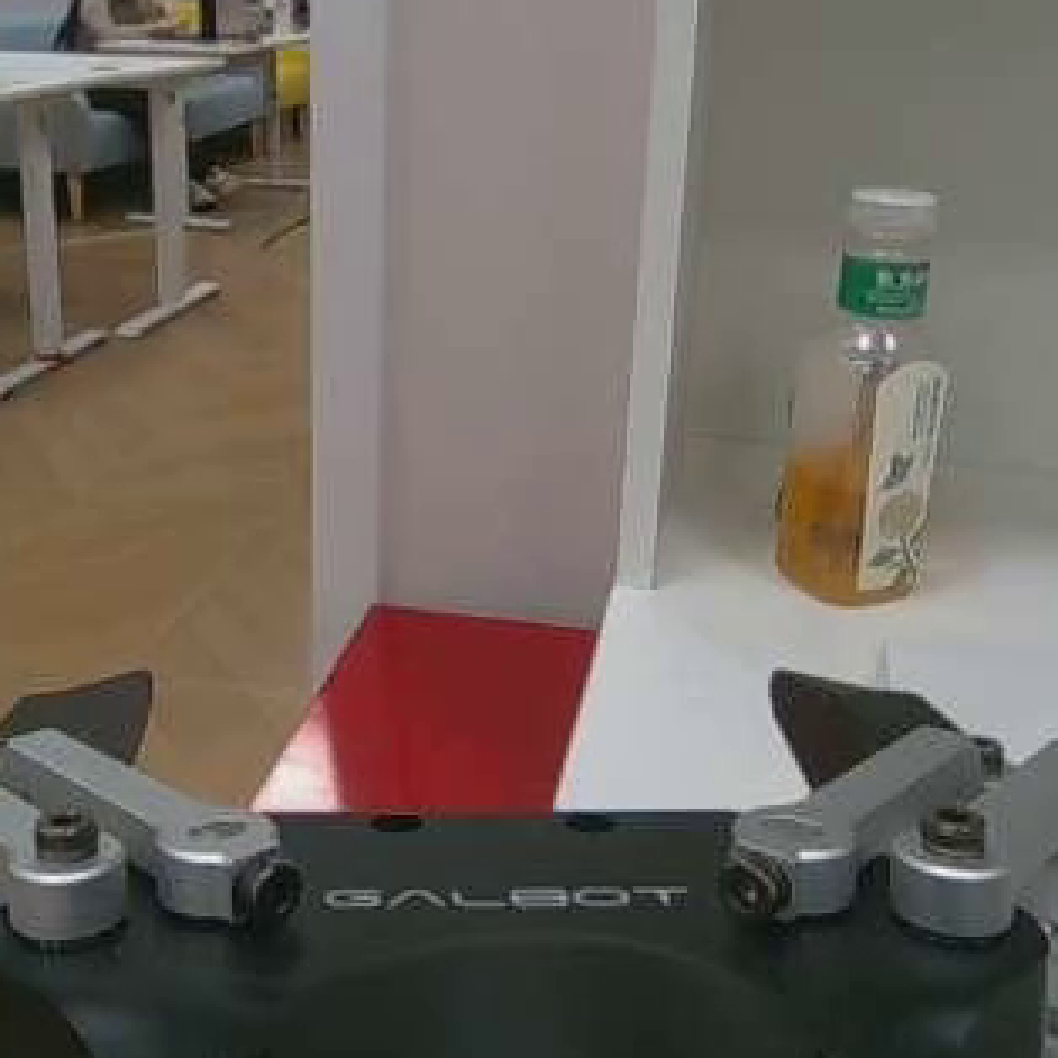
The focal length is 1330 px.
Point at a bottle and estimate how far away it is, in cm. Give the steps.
Pixel: (867, 416)
Edge pixels: (837, 600), (903, 191)
Apparent size = √((903 - 837)² + (600 - 191)²) = 414 px
True size ≈ 20.1 cm
Distance from the camera = focal length × true size / apparent size = 1330 × 20.1 / 414 = 64.6 cm
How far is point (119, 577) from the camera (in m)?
2.313
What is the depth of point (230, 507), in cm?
260.6
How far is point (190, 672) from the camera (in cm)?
201.1
